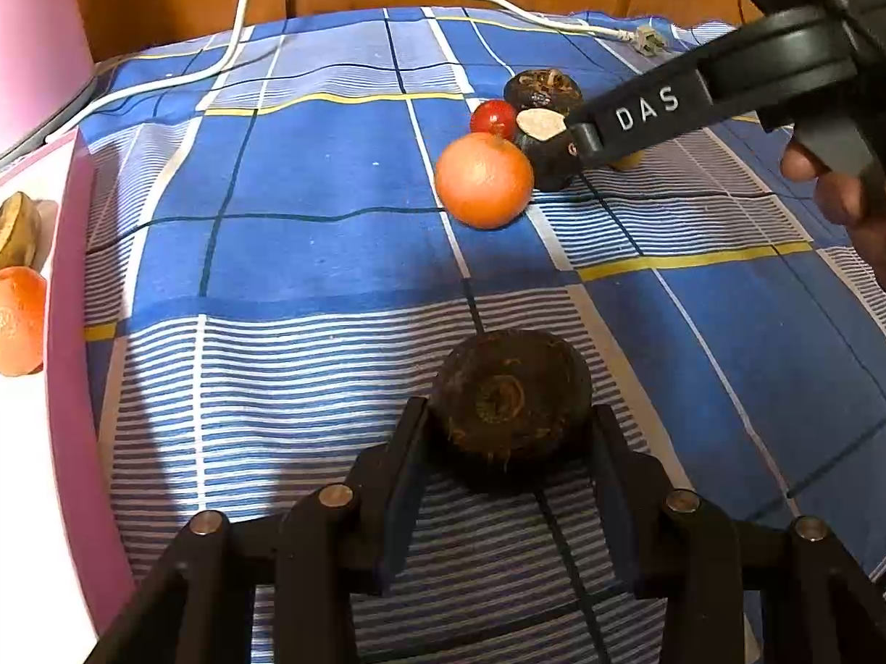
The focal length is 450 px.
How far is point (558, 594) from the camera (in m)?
0.09
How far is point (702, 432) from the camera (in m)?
0.13
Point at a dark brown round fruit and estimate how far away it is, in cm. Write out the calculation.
Position in the image: (510, 408)
Opposite edges: (429, 398), (592, 398)
Size in the image = 592 - 429 = 163 px
True size ~ 4.1 cm
Distance = focal length * true size / size in the image = 450 * 4.1 / 163 = 11.3 cm
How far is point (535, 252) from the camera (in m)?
0.18
